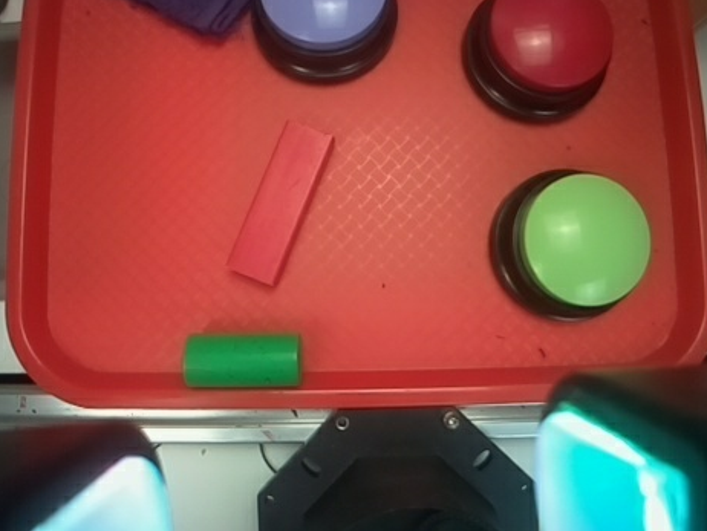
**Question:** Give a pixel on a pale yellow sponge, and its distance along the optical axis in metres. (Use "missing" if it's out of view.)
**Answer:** missing

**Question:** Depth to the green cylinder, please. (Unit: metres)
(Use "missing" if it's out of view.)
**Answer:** 0.258

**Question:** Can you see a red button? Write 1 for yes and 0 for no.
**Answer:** 1

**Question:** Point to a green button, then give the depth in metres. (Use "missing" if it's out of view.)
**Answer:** column 583, row 237, 0.256 m

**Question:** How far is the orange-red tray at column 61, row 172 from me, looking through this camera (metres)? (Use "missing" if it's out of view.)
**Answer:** 0.289

